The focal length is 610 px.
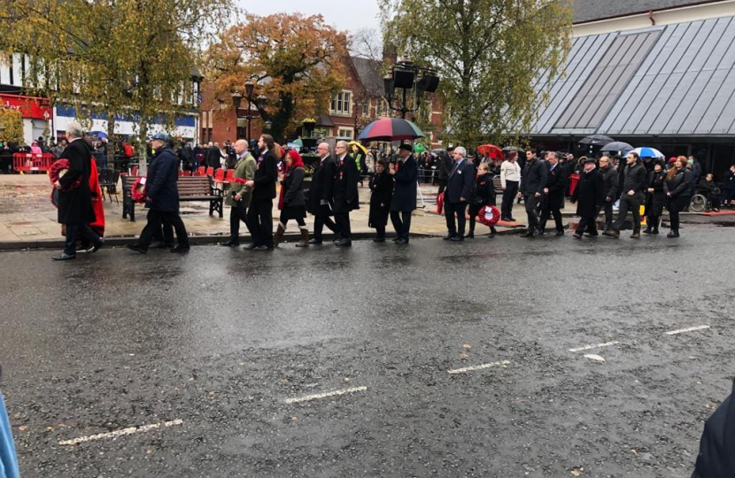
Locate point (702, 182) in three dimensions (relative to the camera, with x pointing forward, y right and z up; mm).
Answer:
(22062, 12042, 2020)

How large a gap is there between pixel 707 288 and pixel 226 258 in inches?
269

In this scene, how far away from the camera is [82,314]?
5.98 metres

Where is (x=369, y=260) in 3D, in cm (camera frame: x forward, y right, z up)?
(961, 3, -34)

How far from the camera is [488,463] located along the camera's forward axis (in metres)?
3.33

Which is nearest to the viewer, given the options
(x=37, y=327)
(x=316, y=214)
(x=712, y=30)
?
(x=37, y=327)

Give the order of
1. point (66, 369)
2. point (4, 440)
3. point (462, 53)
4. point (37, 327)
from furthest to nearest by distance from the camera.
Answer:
point (462, 53), point (37, 327), point (66, 369), point (4, 440)

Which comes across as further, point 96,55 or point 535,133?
point 535,133

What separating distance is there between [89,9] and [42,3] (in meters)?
1.00

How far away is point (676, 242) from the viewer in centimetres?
1314

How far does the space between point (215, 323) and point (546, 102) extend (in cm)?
2146

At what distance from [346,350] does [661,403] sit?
2.39m

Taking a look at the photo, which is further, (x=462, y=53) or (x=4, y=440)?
(x=462, y=53)

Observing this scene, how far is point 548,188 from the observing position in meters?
13.8

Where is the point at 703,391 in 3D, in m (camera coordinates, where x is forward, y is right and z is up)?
(4.50, 2.46, -1.12)

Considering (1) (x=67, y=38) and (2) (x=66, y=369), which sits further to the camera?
(1) (x=67, y=38)

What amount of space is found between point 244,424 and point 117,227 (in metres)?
9.28

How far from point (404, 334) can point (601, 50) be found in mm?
34127

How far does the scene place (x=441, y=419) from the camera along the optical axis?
3861mm

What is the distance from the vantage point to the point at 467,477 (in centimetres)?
318

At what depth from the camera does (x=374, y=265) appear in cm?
923

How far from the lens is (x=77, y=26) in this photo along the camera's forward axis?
537 inches

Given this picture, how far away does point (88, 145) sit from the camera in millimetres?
8883
